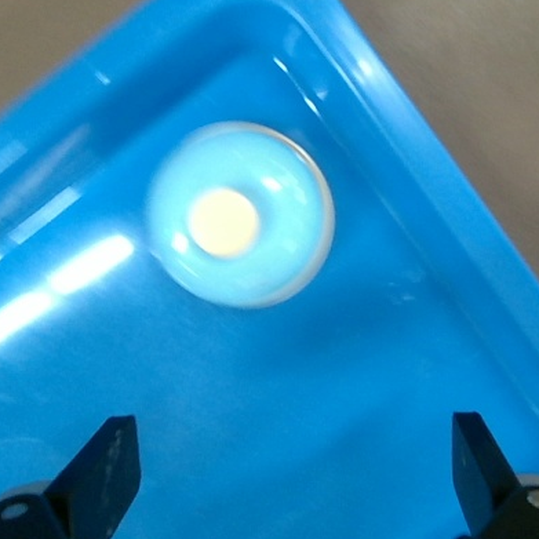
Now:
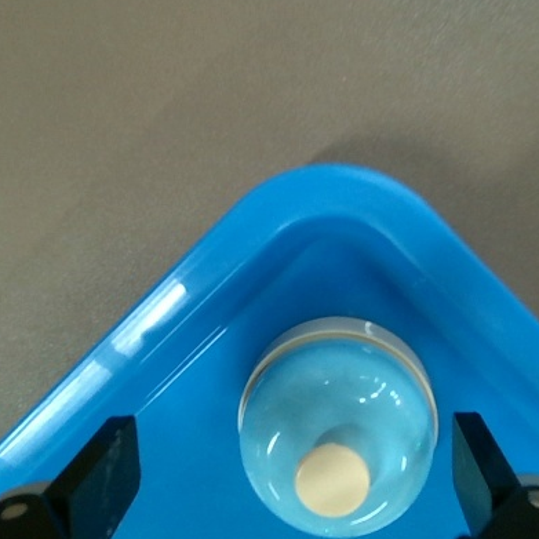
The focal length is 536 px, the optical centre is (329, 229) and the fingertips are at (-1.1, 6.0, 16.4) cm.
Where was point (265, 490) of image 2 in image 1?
[163, 239]
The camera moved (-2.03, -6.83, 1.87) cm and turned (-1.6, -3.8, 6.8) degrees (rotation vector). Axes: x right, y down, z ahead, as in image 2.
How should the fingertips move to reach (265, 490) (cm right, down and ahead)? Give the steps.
Match in image 1: (163, 239)
Lens distortion: small
With the camera's turn undone = (163, 239) rotated by (1.6, 3.8, -6.8) degrees = (203, 241)
Shift in y = 241 - 490 = -249 px
Pixels from centre = 241 - 229 = 12 px
Depth = (focal length * move down - pixels from centre * move ahead) / shift = (536 * (-6.83) - 12 * 1.87) / (-249) = (-3660.88 - 22.44) / (-249) = -3683.32 / (-249) = 14.8 cm
Right of the camera = (x - centre x) * depth / focal length = (265 - 329) * 14.8 / 536 = -1.8 cm
Down from the camera = (y - centre y) * depth / focal length = (490 - 229) * 14.8 / 536 = 7.2 cm
Offset = (right, down, depth) - fingertips = (-1.8, 7.2, 14.8) - (-1.1, 6.0, 16.4) = (-0.7, 1.2, -1.6) cm
Is that point where the fingertips would close? maybe
